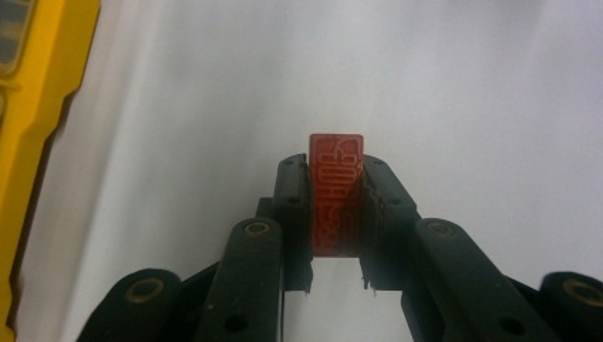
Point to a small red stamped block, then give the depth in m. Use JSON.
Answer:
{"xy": [337, 193], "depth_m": 0.086}

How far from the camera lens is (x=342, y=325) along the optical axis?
16.5 cm

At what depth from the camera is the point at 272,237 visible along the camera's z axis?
6.9 cm

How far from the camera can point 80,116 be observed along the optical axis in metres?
0.176

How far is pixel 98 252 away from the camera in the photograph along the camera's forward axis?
0.173 meters

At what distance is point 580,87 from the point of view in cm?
16.3

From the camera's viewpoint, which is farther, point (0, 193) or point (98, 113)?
point (98, 113)

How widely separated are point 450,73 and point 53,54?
205 mm

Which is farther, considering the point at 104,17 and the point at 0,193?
the point at 104,17

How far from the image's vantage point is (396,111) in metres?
0.167

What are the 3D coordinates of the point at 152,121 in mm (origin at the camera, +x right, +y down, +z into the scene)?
(-84, -28, 174)

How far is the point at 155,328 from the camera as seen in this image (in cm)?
5.2

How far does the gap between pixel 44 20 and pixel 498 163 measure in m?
0.242

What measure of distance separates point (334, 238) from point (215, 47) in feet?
0.444

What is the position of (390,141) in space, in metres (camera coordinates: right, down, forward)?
(0.048, -0.016, 0.167)

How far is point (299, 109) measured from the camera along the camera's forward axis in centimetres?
17.0
